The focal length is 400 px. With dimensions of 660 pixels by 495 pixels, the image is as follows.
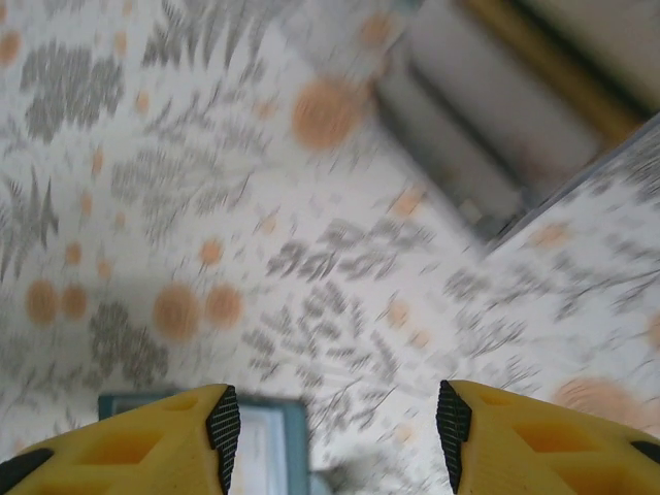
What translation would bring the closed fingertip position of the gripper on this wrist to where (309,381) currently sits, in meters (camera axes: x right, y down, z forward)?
(-0.016, 0.048, 0.157)

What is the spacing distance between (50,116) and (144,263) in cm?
17.1

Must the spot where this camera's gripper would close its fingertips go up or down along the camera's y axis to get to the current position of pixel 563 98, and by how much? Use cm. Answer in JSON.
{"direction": "up", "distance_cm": 8.4}

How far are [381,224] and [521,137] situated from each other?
106mm

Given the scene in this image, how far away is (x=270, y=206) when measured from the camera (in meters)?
0.26

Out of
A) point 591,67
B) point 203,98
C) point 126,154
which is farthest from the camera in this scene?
point 126,154

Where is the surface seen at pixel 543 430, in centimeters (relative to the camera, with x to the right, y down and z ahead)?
(3.8, 3.3, 7.2)

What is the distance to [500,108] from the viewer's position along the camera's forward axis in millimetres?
144

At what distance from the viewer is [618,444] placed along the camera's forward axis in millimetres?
62

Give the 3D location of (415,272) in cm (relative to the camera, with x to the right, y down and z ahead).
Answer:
(4.7, 1.5, 22.9)

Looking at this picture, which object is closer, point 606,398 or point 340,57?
point 606,398

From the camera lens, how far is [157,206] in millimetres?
299

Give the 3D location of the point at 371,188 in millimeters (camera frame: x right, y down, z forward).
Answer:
(23, -35, 240)

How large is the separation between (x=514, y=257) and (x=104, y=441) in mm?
198

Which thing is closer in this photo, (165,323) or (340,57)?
(340,57)

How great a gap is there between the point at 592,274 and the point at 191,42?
0.30 m

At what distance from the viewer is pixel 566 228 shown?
20.2cm

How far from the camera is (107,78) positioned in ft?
1.06

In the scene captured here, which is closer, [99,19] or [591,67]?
[591,67]

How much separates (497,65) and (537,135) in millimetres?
28

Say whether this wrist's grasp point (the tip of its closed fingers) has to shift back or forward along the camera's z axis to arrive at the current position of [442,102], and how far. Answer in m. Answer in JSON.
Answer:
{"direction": "forward", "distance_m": 0.067}

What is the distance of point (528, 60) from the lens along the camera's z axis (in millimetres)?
132

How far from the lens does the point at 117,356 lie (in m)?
0.31

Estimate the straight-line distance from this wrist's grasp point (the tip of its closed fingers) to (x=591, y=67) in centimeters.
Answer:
12.1

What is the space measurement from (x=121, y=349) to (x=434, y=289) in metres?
0.24

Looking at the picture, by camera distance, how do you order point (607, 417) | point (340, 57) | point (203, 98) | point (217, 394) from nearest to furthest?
1. point (217, 394)
2. point (607, 417)
3. point (340, 57)
4. point (203, 98)

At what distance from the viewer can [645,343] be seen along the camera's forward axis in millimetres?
189
